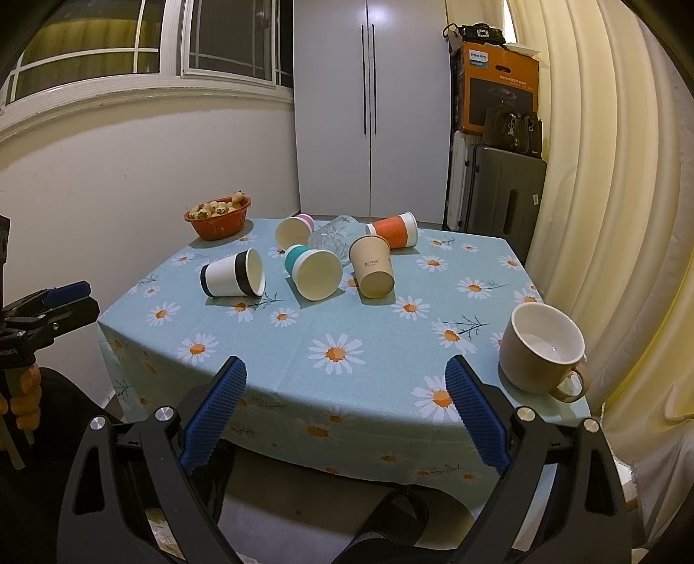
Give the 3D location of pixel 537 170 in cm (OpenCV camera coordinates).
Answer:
(89.2, -54.5, 89.7)

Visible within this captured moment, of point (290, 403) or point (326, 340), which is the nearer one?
point (290, 403)

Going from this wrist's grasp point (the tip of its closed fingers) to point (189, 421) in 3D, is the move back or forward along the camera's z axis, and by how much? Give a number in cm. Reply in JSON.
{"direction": "back", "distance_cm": 6.2}

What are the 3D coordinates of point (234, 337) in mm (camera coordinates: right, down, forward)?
(-145, 66, 331)

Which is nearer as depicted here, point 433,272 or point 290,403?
point 290,403

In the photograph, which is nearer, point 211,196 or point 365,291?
point 365,291

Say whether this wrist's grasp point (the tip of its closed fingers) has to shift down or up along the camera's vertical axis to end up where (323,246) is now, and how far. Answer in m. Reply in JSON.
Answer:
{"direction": "up", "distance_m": 0.109}

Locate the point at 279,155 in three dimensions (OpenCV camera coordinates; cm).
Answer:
(-40.1, -83.6, 149.5)

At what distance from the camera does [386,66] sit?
1185 millimetres

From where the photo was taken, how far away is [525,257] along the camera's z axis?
3.750 ft

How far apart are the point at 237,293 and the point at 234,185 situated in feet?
3.210

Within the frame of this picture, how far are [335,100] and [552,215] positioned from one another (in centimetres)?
140.6

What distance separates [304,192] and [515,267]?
160.2 cm

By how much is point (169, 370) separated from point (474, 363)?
41.0 centimetres

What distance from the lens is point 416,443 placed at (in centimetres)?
24.4

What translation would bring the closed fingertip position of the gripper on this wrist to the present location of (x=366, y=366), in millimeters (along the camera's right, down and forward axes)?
(24, 51, 161)

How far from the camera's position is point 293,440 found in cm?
32.0

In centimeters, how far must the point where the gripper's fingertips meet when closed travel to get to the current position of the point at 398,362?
18.0

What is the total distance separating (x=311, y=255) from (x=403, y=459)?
11.61 inches

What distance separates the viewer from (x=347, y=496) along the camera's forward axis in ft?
1.539

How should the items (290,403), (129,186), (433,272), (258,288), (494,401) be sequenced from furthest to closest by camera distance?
1. (129,186)
2. (433,272)
3. (258,288)
4. (290,403)
5. (494,401)

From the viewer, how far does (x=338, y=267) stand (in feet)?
1.294

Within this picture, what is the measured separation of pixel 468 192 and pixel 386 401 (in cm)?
128.4

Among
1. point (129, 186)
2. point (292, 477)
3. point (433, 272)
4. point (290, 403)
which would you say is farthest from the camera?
point (129, 186)

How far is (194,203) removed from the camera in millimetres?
908

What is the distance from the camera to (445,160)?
4.741 feet

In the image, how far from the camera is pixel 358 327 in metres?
0.346
